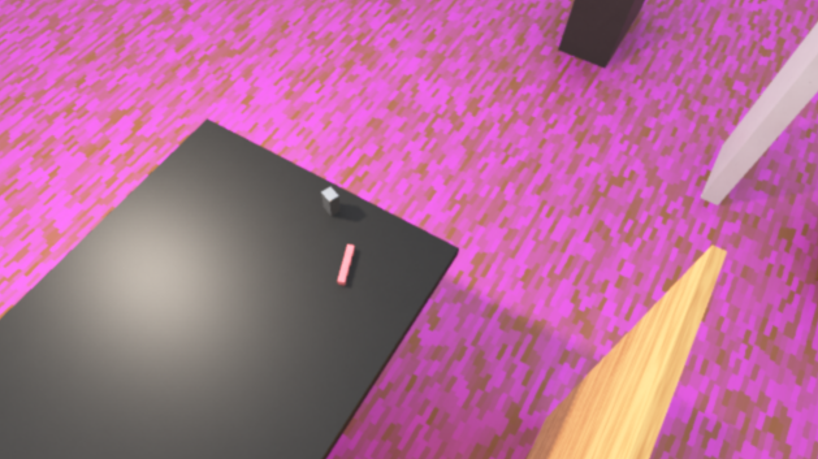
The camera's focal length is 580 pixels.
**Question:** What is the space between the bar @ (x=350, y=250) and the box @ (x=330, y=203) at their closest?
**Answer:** ~8.2 cm

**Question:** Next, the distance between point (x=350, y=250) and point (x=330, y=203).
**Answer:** ~10.2 cm

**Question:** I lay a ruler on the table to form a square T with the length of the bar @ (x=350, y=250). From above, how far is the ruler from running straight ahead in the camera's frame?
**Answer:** ~80 deg

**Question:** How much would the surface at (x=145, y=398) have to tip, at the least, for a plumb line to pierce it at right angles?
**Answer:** ~0 deg

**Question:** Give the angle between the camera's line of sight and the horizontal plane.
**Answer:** ~57 deg

